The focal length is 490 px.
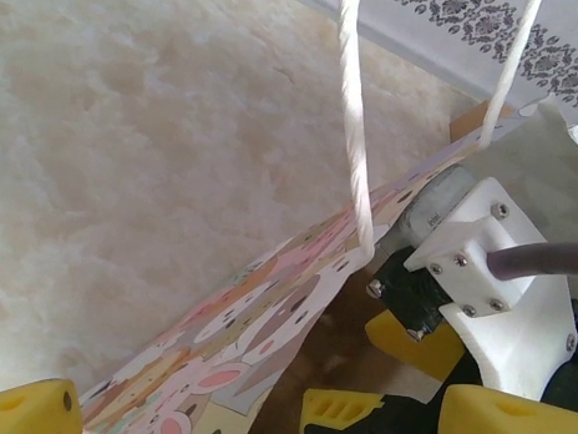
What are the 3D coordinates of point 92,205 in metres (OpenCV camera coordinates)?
(-0.151, -0.009, 0.369)

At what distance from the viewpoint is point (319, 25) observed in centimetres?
58.6

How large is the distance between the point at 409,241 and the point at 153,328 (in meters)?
0.262

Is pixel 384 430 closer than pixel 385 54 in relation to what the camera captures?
Yes

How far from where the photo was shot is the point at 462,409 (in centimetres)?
8.6

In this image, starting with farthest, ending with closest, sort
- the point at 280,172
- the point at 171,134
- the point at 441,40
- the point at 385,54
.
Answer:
1. the point at 441,40
2. the point at 385,54
3. the point at 280,172
4. the point at 171,134

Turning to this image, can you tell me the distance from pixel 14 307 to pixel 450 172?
293 mm

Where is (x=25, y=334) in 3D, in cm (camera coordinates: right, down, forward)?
(-17.6, 7.9, 31.4)

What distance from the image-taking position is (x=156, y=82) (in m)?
0.438

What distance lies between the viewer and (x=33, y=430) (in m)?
0.073

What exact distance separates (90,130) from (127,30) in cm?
11.4

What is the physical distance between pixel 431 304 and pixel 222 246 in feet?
0.951

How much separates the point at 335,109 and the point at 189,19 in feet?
0.593

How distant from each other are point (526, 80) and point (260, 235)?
0.522 metres

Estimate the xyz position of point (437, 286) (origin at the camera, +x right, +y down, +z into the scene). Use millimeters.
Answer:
(41, 19, 138)

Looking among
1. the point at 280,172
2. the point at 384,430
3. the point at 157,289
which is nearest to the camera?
the point at 384,430

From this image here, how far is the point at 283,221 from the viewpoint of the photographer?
1.505 ft

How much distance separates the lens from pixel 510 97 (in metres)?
0.772

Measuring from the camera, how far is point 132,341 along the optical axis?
0.350m

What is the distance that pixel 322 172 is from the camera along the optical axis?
0.506 m

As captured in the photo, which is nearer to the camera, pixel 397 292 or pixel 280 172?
pixel 397 292

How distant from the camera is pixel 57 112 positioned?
1.244ft

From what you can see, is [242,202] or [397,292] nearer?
[397,292]
